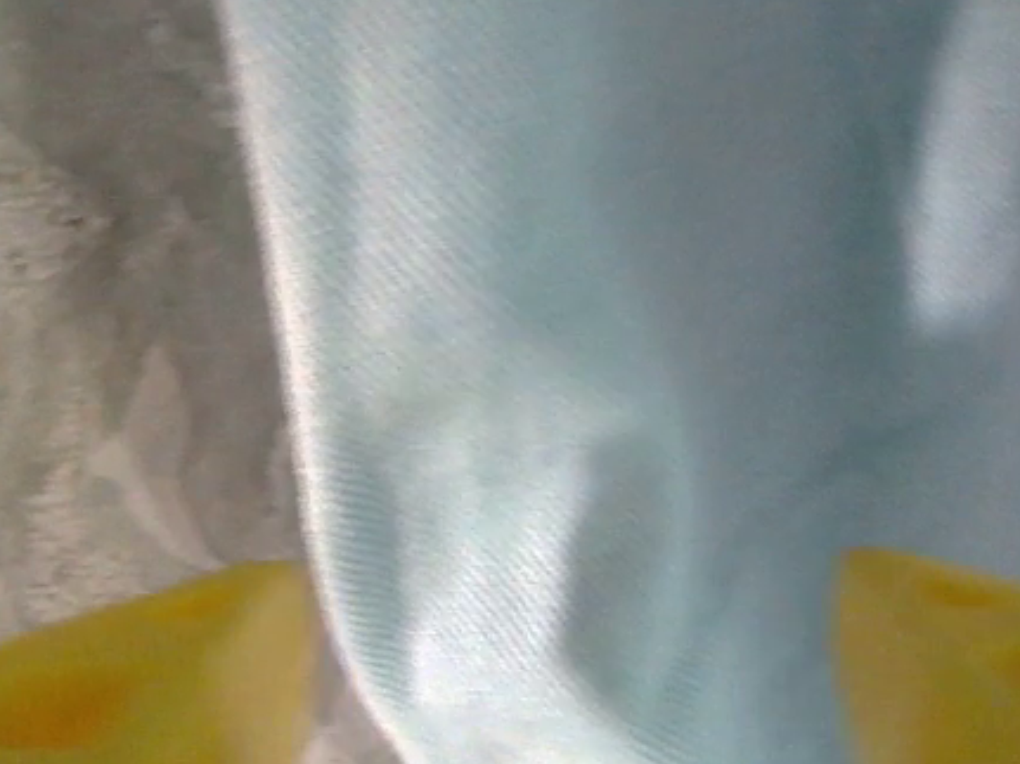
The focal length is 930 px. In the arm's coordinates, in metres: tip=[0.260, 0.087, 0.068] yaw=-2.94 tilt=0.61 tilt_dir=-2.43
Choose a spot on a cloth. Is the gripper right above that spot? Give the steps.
Cloth: at (756, 86)
Spot straight below the gripper: (469, 524)
Error right in the image: about 0.047 m
Error up in the image: about 0.052 m
Image right, in the arm's axes = (cos(yaw), sin(yaw)) = (cos(-2.94), sin(-2.94)) = (-0.980, -0.200)
Image up, in the arm's axes = (-sin(yaw), cos(yaw)) = (0.200, -0.980)
Move = error right * image right + error up * image up = 0.047 * (-0.980, -0.200) + 0.052 * (0.200, -0.980) = (-0.036, -0.060) m
Goal = tip + move = (0.260, 0.087) + (-0.036, -0.060) = (0.224, 0.027) m
Length of the move = sqrt((-0.036)^2 + (-0.060)^2) = 0.070 m
Lined up (within 0.02 m)? 0.070 >= 0.02, so no
